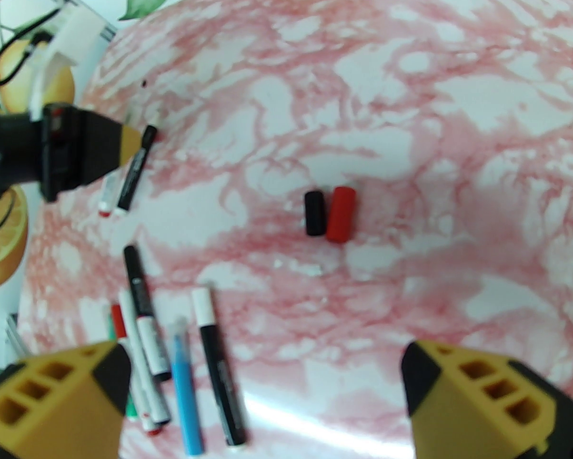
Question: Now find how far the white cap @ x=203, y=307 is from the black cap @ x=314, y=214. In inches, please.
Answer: Just about 4.5 inches.

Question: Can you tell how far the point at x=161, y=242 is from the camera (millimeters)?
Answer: The camera is 297 millimeters from the point at x=161, y=242.

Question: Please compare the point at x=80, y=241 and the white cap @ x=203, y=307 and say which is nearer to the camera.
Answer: The white cap @ x=203, y=307 is nearer.

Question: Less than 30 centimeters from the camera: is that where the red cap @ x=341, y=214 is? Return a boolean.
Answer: true

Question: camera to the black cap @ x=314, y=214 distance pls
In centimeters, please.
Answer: Estimated at 22.5 centimeters.

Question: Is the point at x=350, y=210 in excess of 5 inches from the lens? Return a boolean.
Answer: true

